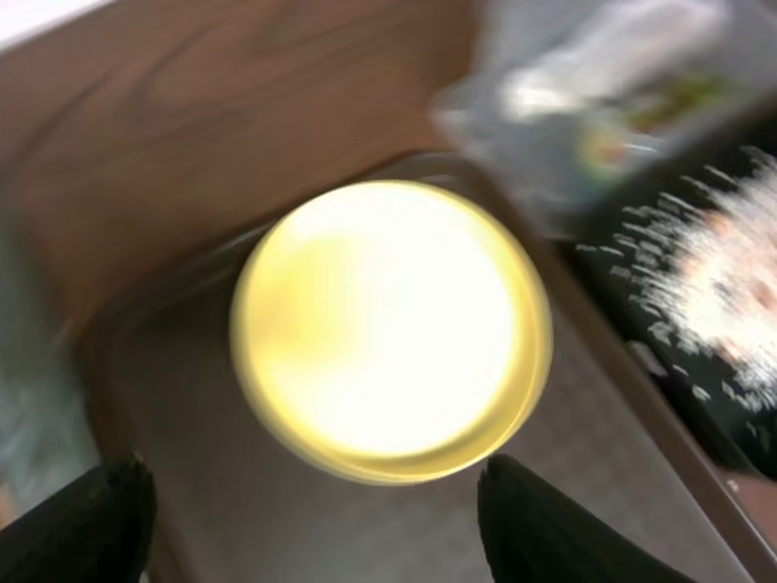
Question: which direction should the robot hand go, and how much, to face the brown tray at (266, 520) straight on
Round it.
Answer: Left by 1 inch, down by 7 inches.

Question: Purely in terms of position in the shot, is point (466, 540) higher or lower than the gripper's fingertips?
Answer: Point (466, 540) is lower in the shot.

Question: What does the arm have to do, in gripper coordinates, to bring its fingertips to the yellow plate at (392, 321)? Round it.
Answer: It's 2 inches to the right, 4 inches down and 9 inches forward.

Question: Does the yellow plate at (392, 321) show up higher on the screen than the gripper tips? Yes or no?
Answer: Yes.

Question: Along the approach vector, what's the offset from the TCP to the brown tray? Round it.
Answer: 5 inches.

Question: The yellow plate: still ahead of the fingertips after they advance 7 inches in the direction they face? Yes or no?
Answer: Yes.

